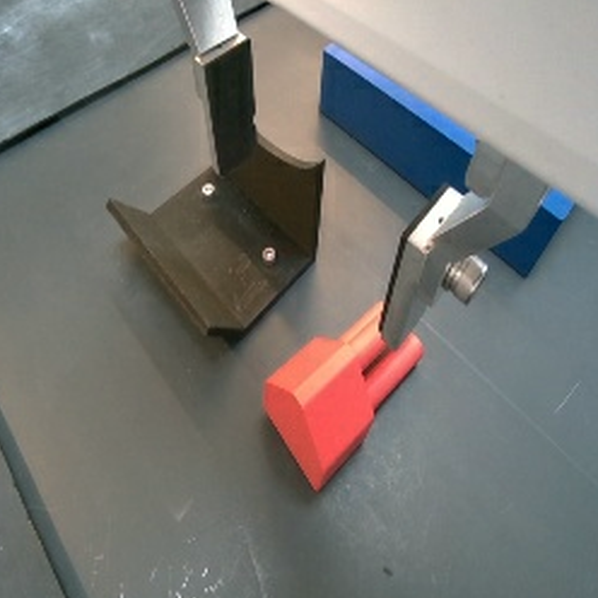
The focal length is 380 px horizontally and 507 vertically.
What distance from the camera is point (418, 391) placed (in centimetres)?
25.6

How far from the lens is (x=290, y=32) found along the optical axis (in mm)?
462

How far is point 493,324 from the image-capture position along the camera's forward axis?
0.283 m

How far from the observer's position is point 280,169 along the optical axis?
27.0cm

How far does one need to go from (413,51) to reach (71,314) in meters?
0.281

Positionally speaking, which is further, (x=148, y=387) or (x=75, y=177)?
(x=75, y=177)

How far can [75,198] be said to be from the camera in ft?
1.065

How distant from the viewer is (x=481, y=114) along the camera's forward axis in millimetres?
66

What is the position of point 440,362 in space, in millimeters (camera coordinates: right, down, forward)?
(99, 34, 267)

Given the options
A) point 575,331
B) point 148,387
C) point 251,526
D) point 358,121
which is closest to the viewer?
point 251,526

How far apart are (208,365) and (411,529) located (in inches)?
5.88

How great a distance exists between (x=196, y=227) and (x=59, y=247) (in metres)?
0.113

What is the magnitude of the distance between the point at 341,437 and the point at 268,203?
0.517 feet

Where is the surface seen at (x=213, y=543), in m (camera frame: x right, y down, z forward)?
(-0.048, 0.104, 0.210)

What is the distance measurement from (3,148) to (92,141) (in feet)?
0.267

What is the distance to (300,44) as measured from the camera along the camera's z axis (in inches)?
17.72

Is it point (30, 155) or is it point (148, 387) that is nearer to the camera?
point (148, 387)

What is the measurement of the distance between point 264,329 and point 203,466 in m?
0.082

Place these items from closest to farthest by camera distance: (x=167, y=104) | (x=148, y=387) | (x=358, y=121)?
1. (x=148, y=387)
2. (x=358, y=121)
3. (x=167, y=104)

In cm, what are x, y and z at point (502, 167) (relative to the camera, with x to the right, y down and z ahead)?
(4.8, -2.3, 8.9)

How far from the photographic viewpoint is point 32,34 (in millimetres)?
355

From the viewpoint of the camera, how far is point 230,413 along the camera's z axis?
0.801 ft

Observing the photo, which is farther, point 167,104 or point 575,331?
point 167,104
